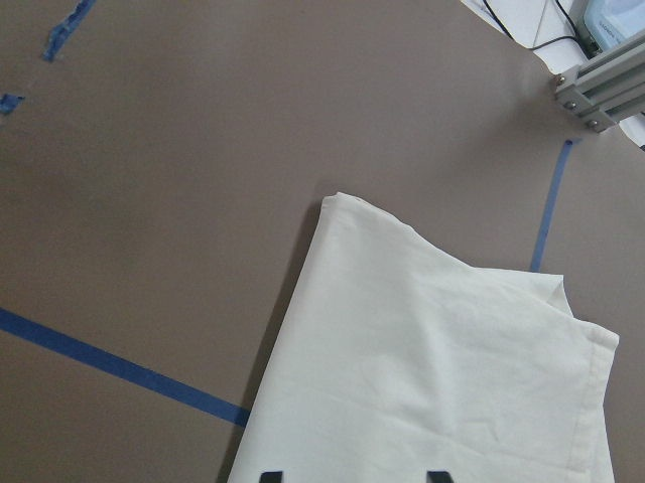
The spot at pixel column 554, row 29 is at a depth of 65 cm.
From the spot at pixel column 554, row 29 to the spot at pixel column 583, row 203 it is 34 cm.
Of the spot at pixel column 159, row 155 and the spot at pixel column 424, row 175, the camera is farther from the spot at pixel column 424, row 175.
